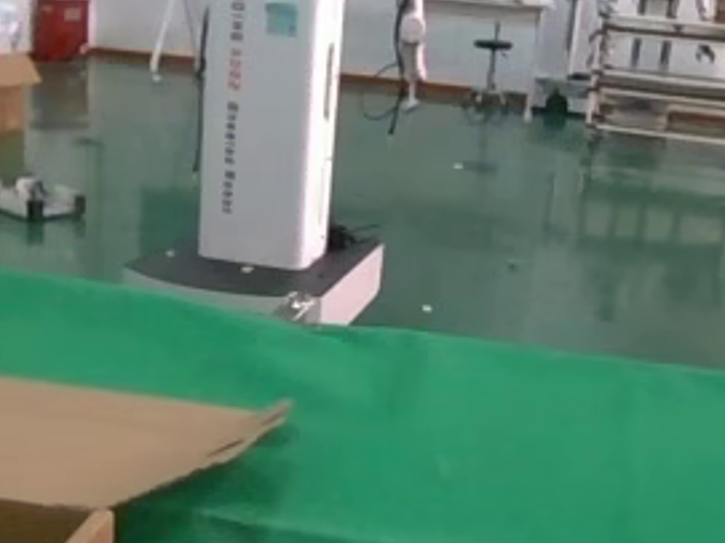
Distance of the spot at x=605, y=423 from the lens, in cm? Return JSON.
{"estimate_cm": 67.2}

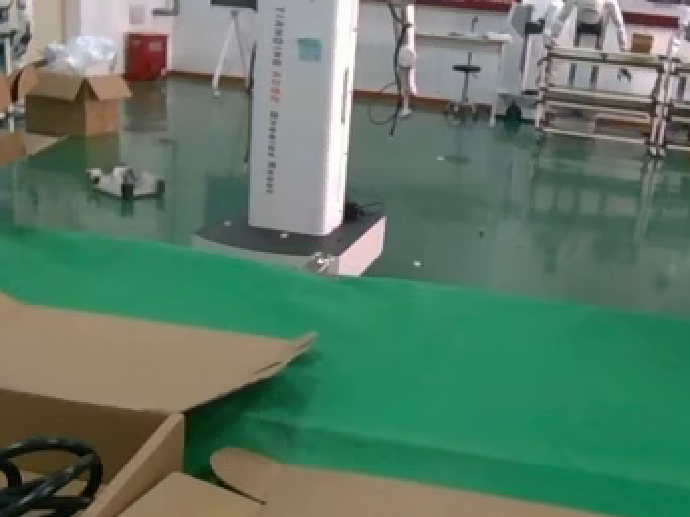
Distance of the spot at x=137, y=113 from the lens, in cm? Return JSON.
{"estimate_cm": 642.2}

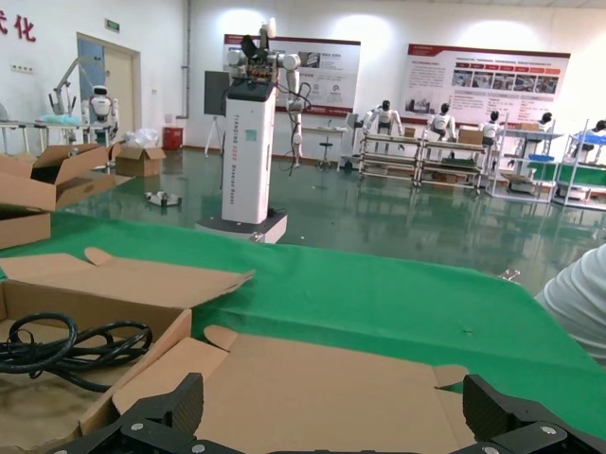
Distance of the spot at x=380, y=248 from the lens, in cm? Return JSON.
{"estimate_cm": 342.1}

